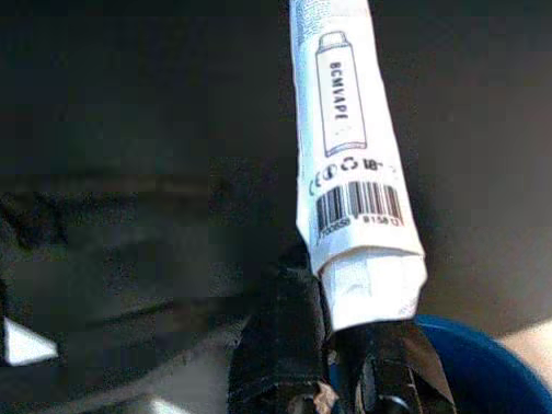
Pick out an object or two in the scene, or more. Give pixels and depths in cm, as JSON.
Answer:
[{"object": "barcode", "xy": [359, 205], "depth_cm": 7.3}]

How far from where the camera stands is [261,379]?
0.213 ft

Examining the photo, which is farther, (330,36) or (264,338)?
(330,36)

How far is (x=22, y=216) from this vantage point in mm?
154

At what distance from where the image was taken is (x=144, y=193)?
0.173 meters

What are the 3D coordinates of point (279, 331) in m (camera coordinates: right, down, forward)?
(0.001, 0.019, 0.068)

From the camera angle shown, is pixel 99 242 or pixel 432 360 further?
pixel 99 242

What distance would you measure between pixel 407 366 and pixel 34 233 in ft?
0.461

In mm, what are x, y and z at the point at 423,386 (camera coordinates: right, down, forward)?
(22, 27, 66)

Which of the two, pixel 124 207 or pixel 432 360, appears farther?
pixel 124 207

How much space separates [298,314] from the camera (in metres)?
0.071

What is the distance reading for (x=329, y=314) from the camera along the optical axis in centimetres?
7.4

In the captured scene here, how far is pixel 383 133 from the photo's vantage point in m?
0.085

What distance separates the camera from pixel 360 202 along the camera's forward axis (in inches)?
2.88

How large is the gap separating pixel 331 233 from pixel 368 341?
0.018m

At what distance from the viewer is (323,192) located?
0.255ft
